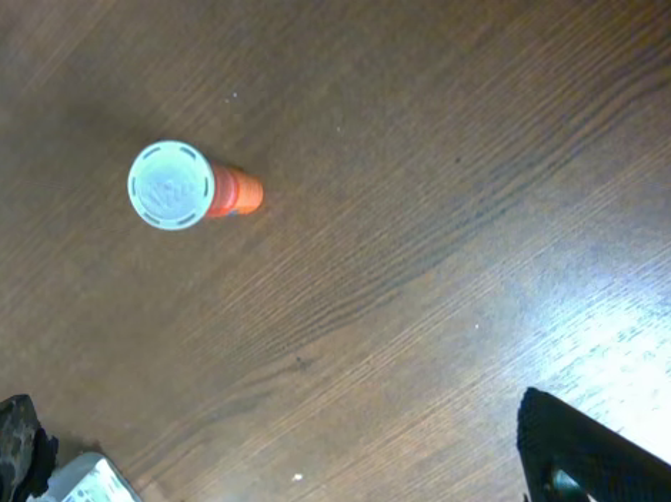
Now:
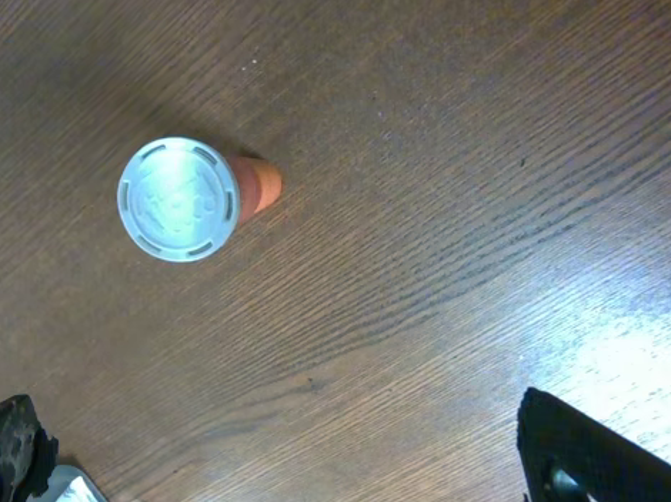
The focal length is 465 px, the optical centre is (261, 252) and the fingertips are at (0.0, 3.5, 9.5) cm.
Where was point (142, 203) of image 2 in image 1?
[145, 188]
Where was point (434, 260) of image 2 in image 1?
[395, 246]
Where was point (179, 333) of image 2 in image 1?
[185, 325]
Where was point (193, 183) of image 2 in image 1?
[180, 172]
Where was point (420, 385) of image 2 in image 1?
[393, 357]
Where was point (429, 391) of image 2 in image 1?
[401, 362]
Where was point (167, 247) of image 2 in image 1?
[164, 218]
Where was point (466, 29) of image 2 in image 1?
[400, 57]
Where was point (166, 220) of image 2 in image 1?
[162, 199]
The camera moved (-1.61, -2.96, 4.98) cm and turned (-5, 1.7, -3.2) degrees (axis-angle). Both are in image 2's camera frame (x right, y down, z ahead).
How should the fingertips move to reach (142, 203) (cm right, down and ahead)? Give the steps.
In image 1: (145, 188)
Lens distortion: small
Without the rotation = (145, 188) rotated by (5, -1.7, 3.2) degrees = (133, 138)
Disparity in y = 138 − 203 = -65 px
Pixels from centre = 138 − 252 = -114 px
Depth = (focal length × move down − pixels from centre × move ahead) / disparity = (465 × (-2.96) − (-114) × 4.98) / (-65) = (-1376.4 − (-567.72)) / (-65) = -808.68 / (-65) = 12.4 cm
Right of the camera = (x − centre x) × depth / focal length = (142 − 261) × 12.4 / 465 = -3.2 cm
Down from the camera = (y − centre y) × depth / focal length = (203 − 252) × 12.4 / 465 = -1.3 cm
Offset = (right, down, depth) − fingertips = (-3.2, -1.3, 12.4) − (0.0, 3.5, 9.5) = (-3.2, -4.8, 2.9) cm
Between the fingers? no
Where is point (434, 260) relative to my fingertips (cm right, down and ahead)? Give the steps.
In image 1: (395, 246)
Lens distortion: small
Without the rotation = (395, 246) rotated by (5, -1.7, 3.2) degrees = (382, 213)
Disparity in x = 382 − 434 = -52 px
Pixels from centre = 382 − 261 = 121 px
Depth = (focal length × move right − pixels from centre × move ahead) / disparity = (465 × (-1.61) − 121 × 4.98) / (-52) = (-748.65 − 602.58) / (-52) = -1351.23 / (-52) = 26.0 cm
Right of the camera = (x − centre x) × depth / focal length = (434 − 261) × 26.0 / 465 = 9.7 cm
Down from the camera = (y − centre y) × depth / focal length = (260 − 252) × 26.0 / 465 = 0.4 cm
Offset = (right, down, depth) − fingertips = (9.7, 0.4, 26.0) − (0.0, 3.5, 9.5) = (9.7, -3.1, 16.5) cm
Between the fingers? no
